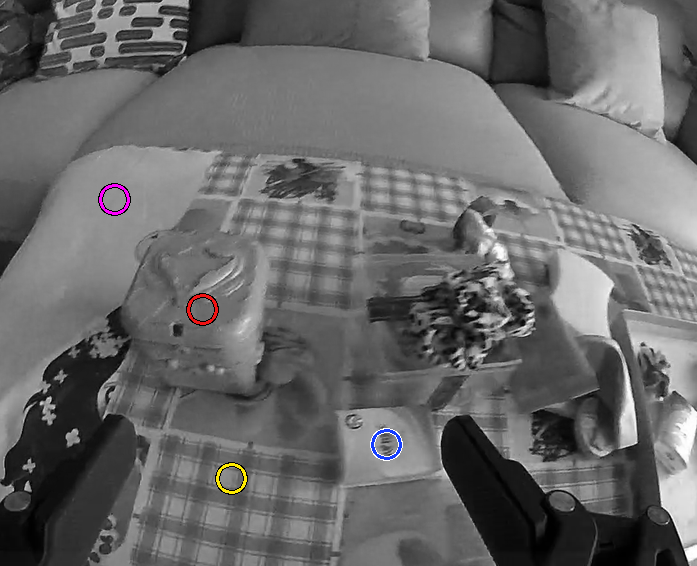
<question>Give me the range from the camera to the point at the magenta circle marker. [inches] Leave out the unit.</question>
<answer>14.6</answer>
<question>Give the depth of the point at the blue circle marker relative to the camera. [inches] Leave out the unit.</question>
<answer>8.8</answer>
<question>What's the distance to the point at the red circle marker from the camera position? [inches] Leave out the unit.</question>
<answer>7.9</answer>
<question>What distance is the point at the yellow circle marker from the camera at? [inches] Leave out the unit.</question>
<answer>8.6</answer>
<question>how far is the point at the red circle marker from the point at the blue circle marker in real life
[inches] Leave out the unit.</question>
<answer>5.3</answer>
